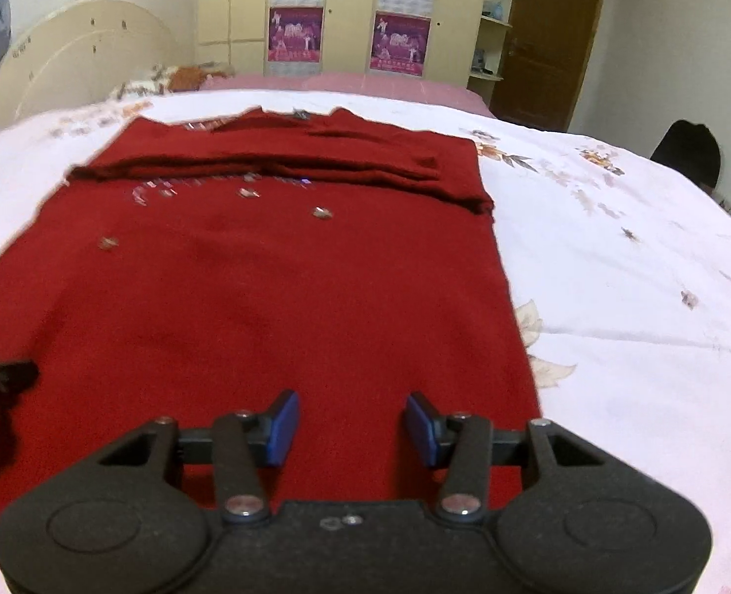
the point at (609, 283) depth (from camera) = 10in
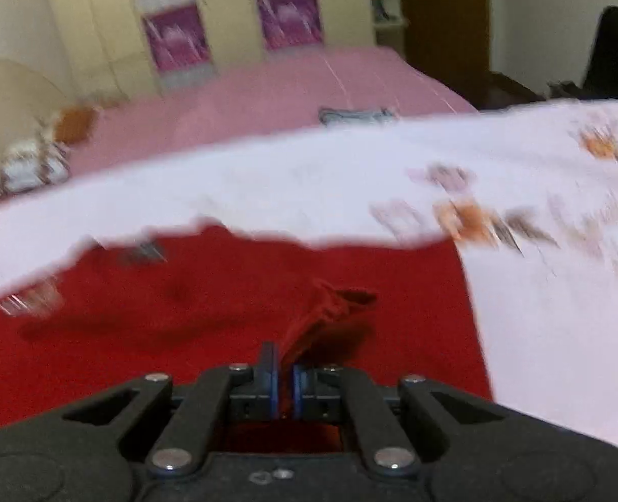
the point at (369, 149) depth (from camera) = 15in
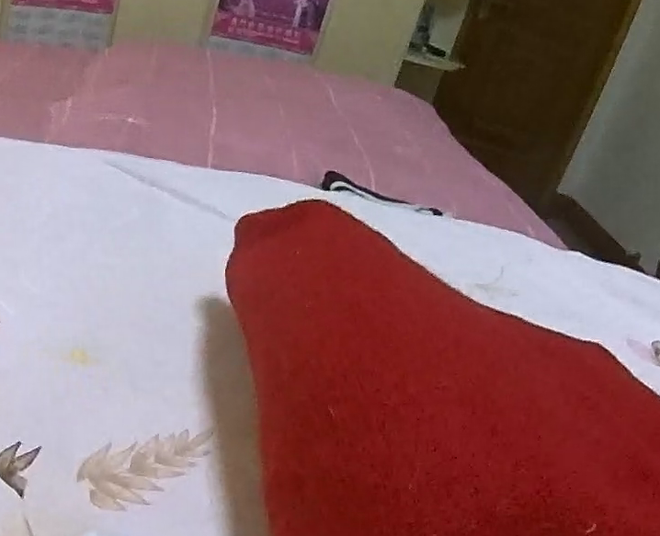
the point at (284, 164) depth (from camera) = 46in
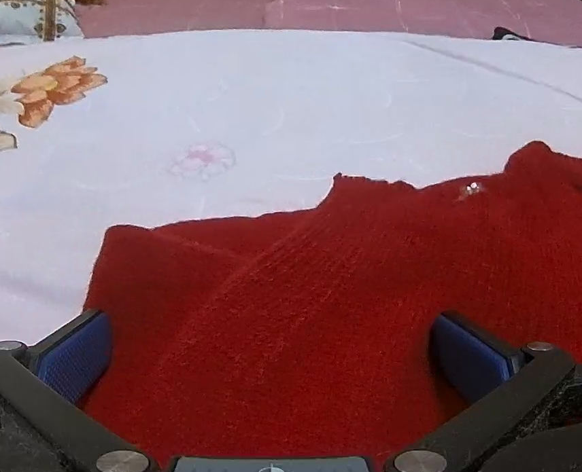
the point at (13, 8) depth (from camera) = 41in
